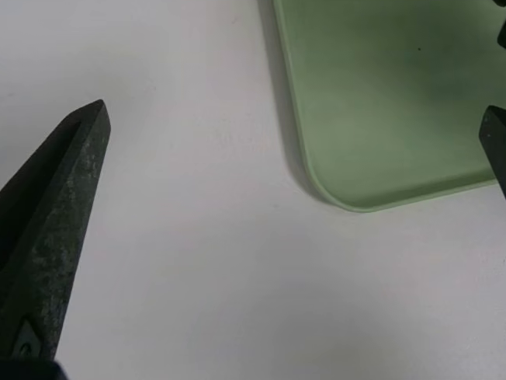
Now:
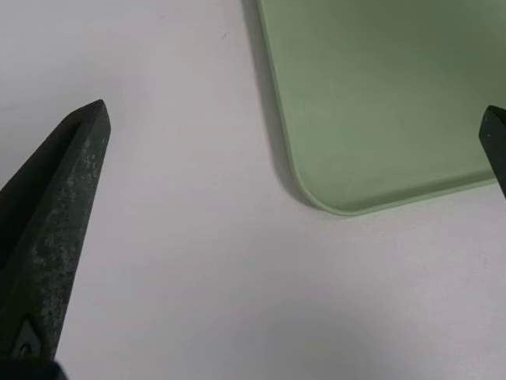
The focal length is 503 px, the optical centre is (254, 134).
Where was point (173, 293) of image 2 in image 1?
[180, 288]
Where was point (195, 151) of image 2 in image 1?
[204, 143]
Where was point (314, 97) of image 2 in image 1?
[329, 87]
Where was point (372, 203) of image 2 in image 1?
[386, 198]
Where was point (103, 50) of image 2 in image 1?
[109, 37]
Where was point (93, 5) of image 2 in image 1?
out of view
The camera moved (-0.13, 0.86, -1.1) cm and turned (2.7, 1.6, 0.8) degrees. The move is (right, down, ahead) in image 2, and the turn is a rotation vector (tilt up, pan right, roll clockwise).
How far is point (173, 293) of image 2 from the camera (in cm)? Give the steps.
Match in image 1: (180, 288)
Lens distortion: small
Corrected for the turn = (180, 288) rotated by (-2.7, -1.6, -0.8) degrees = (167, 316)
Shift in y = 316 - 293 = 23 px
Pixels from centre = 316 - 134 = 182 px
Depth = (focal length * move down - pixels from centre * move ahead) / shift = (503 * 0.86 - 182 * (-1.1)) / 23 = (432.58 - (-200.2)) / 23 = 632.78 / 23 = 27.5 cm
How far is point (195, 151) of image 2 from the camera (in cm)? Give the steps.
Match in image 1: (204, 143)
Lens distortion: small
Corrected for the turn = (204, 143) rotated by (-2.7, -1.6, -0.8) degrees = (190, 168)
Shift in y = 168 - 151 = 17 px
Pixels from centre = 168 - 134 = 34 px
Depth = (focal length * move down - pixels from centre * move ahead) / shift = (503 * 0.86 - 34 * (-1.1)) / 17 = (432.58 - (-37.4)) / 17 = 469.98 / 17 = 27.6 cm
